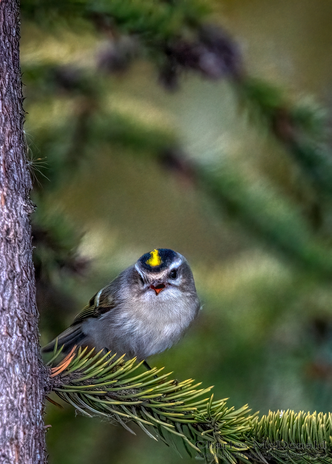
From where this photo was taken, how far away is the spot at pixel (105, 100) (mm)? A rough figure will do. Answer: Along the camera's viewing axis, the spot at pixel (105, 100) is 340 mm out.
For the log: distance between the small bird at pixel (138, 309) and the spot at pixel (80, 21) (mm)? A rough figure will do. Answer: The distance of the small bird at pixel (138, 309) from the spot at pixel (80, 21) is about 137 mm.
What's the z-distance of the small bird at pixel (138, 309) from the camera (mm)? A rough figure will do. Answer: The photo places the small bird at pixel (138, 309) at a depth of 331 mm.
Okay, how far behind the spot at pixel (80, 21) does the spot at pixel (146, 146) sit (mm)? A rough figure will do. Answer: The spot at pixel (146, 146) sits deeper in the scene than the spot at pixel (80, 21), by 46 mm.
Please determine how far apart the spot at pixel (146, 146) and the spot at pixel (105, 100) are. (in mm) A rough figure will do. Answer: Going straight from the spot at pixel (146, 146) to the spot at pixel (105, 100) covers 32 mm.
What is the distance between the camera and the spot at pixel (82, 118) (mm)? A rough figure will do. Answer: The z-distance from the camera to the spot at pixel (82, 118) is 330 mm.
